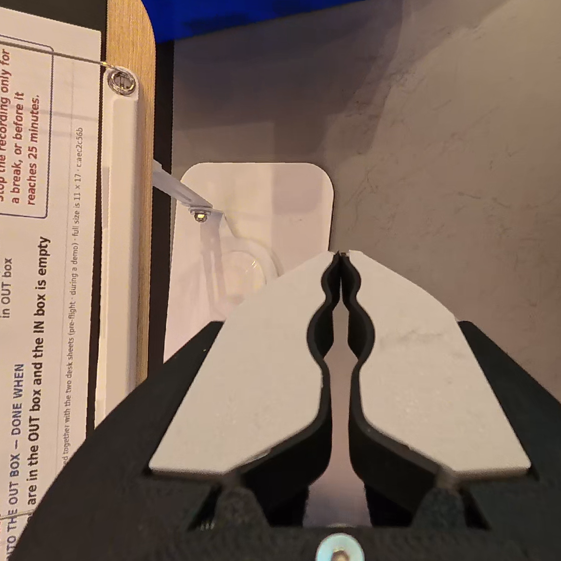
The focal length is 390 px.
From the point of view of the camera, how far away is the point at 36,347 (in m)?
0.21

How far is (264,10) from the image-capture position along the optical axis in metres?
0.35

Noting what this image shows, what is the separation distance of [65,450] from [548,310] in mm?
303

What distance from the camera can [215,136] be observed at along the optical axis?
398mm

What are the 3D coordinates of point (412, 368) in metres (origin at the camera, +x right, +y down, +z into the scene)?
(0.028, 0.018, 0.078)

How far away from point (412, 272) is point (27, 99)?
0.25 meters

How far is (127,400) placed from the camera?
0.08 m

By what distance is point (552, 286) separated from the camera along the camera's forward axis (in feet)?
0.82

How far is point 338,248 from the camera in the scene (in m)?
0.33

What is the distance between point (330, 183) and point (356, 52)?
0.11m

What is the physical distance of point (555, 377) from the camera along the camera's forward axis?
0.25 metres

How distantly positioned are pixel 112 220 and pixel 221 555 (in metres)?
0.17

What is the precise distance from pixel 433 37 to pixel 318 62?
98 mm

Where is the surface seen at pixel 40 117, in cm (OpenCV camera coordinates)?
(-11.0, -7.8, 21.0)

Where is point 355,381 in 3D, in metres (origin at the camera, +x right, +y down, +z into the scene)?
(0.016, 0.020, 0.077)

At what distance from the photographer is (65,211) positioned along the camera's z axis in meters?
0.21

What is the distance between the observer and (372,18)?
12.54 inches
